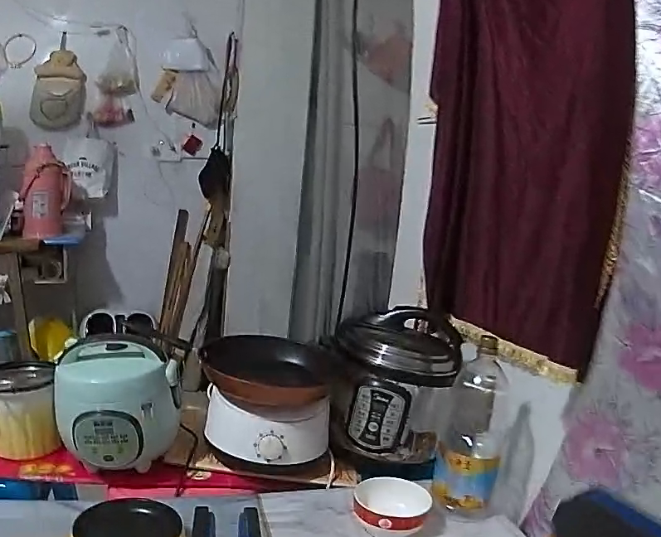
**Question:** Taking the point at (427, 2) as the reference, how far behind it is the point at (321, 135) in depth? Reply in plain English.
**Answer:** Roughly 1.05 meters.

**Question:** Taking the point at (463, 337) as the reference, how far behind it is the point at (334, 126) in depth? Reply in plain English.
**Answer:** Roughly 1.24 meters.

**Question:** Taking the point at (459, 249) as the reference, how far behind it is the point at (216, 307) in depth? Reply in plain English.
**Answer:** Roughly 1.21 meters.

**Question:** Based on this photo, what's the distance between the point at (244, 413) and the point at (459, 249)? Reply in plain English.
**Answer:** Around 0.57 meters, point to point.

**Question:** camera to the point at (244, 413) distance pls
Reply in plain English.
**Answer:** Close to 0.80 meters.

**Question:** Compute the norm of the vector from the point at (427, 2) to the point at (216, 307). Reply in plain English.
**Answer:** Somewhere around 1.59 meters.

